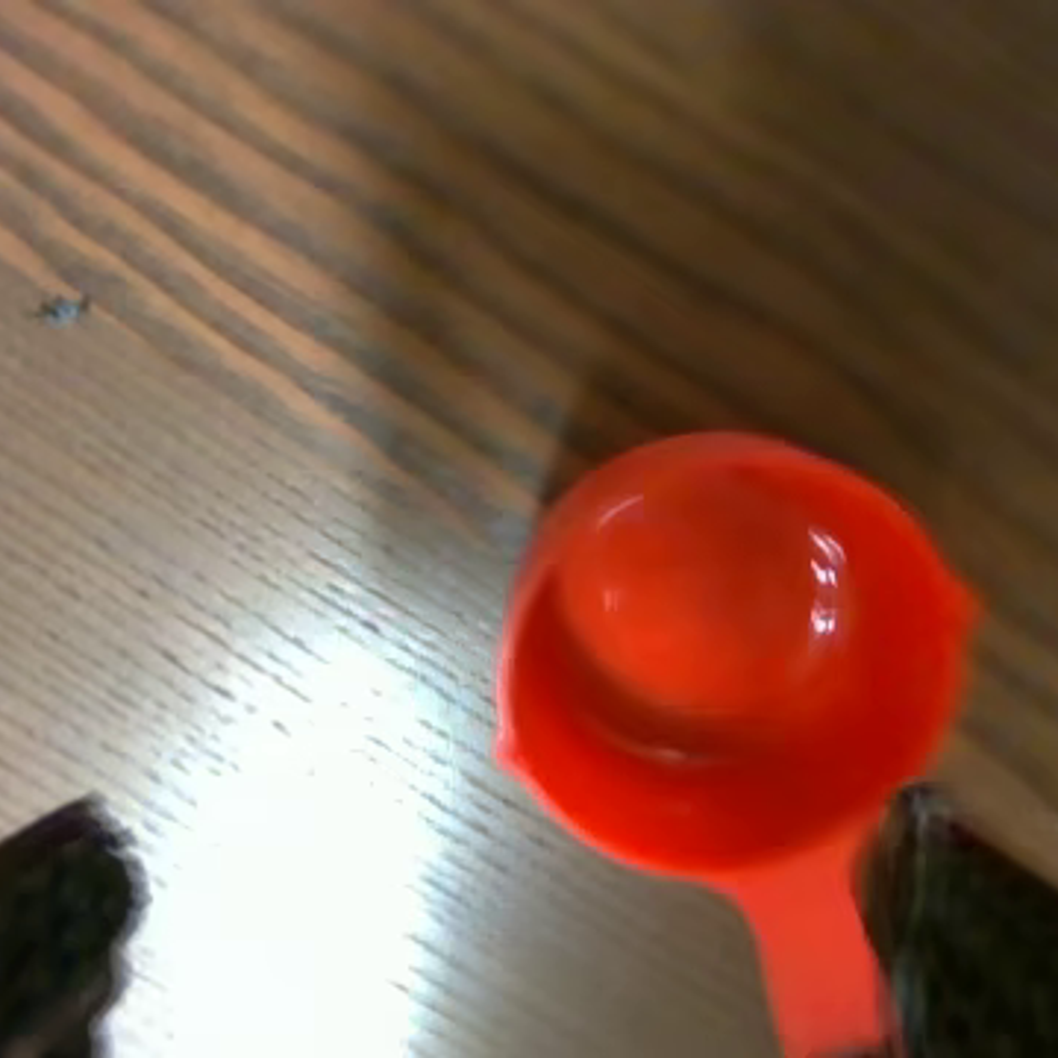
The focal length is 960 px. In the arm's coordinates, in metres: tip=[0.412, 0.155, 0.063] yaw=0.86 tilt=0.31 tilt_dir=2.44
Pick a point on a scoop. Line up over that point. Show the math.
Scoop: pixel (742, 621)
Spot straight below the gripper: (507, 679)
Offset right in the picture ≈ 0.039 m
Offset up in the picture ≈ 0.008 m
Picture right, in the arm's axes = (cos(yaw), sin(yaw)) = (cos(0.86), sin(0.86)) = (0.652, 0.758)
Picture up, in the arm's axes = (-sin(yaw), cos(yaw)) = (-0.758, 0.652)
Move = offset right × picture right + offset up × picture up = 0.039 × (0.652, 0.758) + 0.008 × (-0.758, 0.652) = (0.019, 0.035) m
Goal = tip + move = (0.412, 0.155) + (0.019, 0.035) = (0.431, 0.190) m
Length of the move = √(0.019² + 0.035²) = 0.040 m
Lined up to begin with (within 0.02 m)? 0.040 ≥ 0.02, so no
